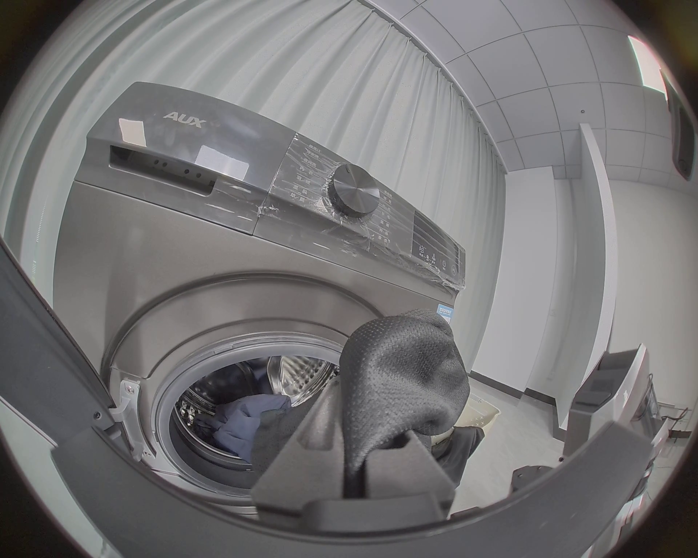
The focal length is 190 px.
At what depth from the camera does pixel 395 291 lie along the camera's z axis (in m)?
0.25

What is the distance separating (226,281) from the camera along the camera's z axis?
157 millimetres

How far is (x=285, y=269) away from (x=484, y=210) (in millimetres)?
2151

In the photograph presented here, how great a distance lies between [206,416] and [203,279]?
436 mm

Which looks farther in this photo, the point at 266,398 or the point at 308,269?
the point at 266,398

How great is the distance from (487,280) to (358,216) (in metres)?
2.24

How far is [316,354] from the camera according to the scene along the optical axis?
0.689ft

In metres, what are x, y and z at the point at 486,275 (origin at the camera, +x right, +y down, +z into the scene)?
(1.514, -0.036, 1.792)

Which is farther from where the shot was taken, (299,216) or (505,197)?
(505,197)

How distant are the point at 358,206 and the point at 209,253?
0.481ft

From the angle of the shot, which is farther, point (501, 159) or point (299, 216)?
point (501, 159)

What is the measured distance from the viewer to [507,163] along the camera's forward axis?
1.93 meters

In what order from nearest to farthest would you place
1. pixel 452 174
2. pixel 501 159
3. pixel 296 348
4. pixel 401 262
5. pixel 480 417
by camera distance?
pixel 296 348, pixel 401 262, pixel 480 417, pixel 452 174, pixel 501 159

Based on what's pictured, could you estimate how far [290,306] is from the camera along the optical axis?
195mm

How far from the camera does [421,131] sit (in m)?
1.01

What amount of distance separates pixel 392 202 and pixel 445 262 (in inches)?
5.65

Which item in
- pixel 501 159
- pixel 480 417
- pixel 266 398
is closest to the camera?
pixel 266 398

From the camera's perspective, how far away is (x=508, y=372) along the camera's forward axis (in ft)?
5.42

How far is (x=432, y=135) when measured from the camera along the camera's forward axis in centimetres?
107.1

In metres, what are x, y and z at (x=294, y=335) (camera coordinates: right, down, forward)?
(-0.060, 0.062, 0.198)

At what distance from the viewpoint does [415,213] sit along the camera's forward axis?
0.856 feet

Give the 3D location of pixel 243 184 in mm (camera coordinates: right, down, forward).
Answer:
(-89, -80, 137)

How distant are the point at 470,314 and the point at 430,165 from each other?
4.729 ft
